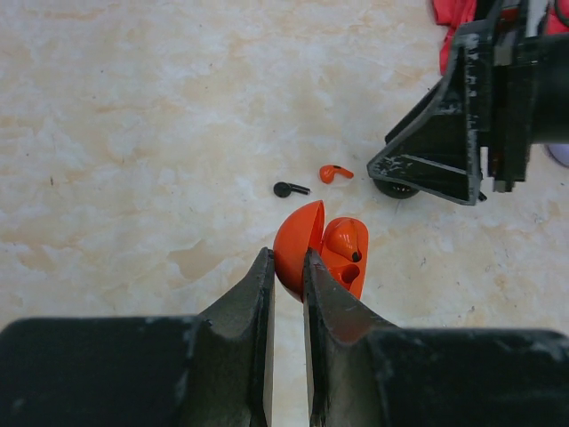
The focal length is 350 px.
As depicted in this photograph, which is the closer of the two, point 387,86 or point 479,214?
point 479,214

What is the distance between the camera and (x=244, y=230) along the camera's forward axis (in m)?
0.286

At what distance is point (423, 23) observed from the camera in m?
0.446

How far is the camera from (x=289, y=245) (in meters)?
0.142

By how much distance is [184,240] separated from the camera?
27.5 cm

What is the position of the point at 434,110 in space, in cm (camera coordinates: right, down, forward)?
(8.4, -6.0, 20.0)

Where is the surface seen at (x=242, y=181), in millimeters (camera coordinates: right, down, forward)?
(-41, -29, 306)

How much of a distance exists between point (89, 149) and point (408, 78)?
1.114ft

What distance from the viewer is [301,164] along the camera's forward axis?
32.3cm

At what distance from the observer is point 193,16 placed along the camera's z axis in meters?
0.387

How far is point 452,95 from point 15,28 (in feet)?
1.344

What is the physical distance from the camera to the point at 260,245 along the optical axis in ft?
0.928

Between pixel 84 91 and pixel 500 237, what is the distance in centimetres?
41.2

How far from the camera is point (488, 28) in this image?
0.155 metres

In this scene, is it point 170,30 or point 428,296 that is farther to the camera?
point 170,30

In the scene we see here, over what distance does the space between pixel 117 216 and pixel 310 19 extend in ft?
1.049

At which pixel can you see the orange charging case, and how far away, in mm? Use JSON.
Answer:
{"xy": [340, 257], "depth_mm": 152}

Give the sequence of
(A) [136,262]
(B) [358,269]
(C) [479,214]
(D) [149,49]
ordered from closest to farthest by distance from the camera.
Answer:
(B) [358,269]
(A) [136,262]
(C) [479,214]
(D) [149,49]
